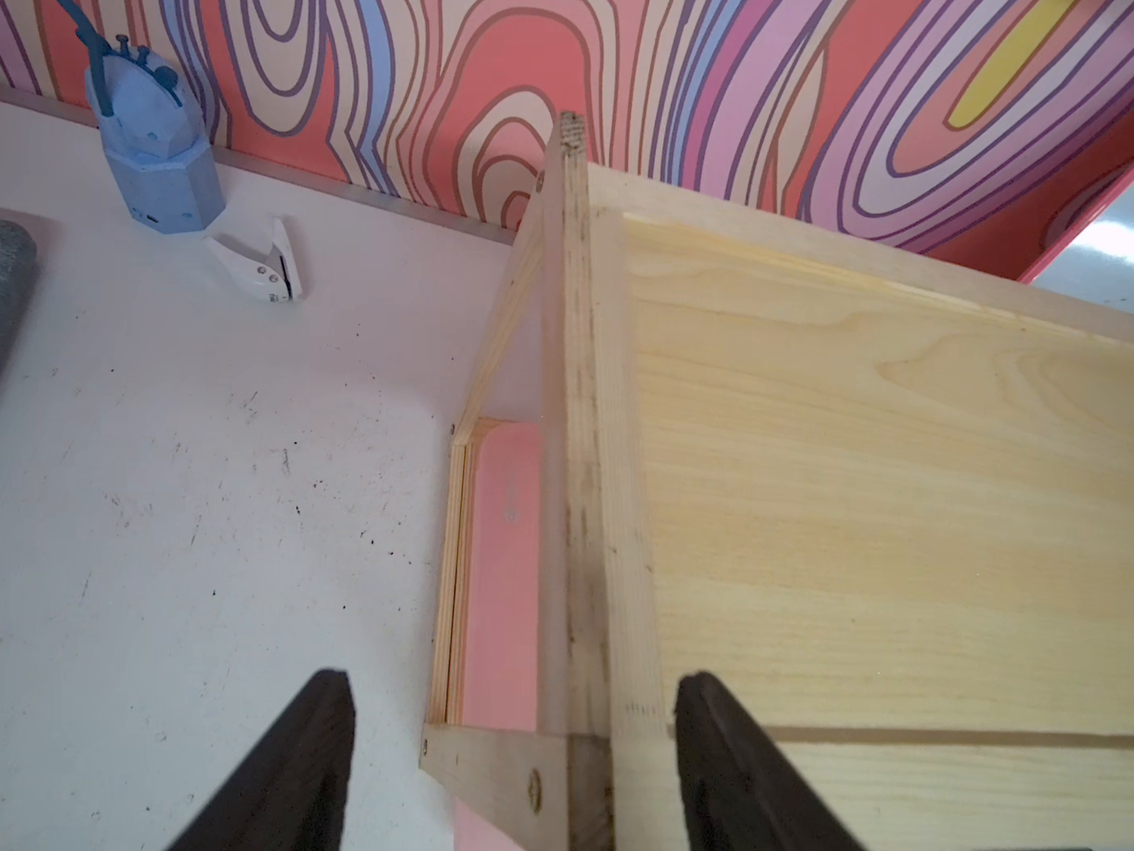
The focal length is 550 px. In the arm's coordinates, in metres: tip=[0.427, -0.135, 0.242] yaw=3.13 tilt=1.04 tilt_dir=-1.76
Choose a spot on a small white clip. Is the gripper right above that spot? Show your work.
Small white clip: pixel (262, 261)
Where the gripper would land: (398, 735)
Offset right in the image ≈ -0.126 m
Offset up in the image ≈ 0.273 m
Image right, in the arm's axes = (cos(yaw), sin(yaw)) = (cos(3.13), sin(3.13)) = (-1.000, 0.012)
Image up, in the arm's axes = (-sin(yaw), cos(yaw)) = (-0.012, -1.000)
Move = offset right * image right + offset up * image up = -0.126 * (-1.000, 0.012) + 0.273 * (-0.012, -1.000) = (0.123, -0.275) m
New position = tip + move = (0.427, -0.135) + (0.123, -0.275) = (0.550, -0.410) m
Distance to move = sqrt(0.123^2 + (-0.275)^2) = 0.301 m
Lined up (within 0.02 m)? 0.301 >= 0.02, so no
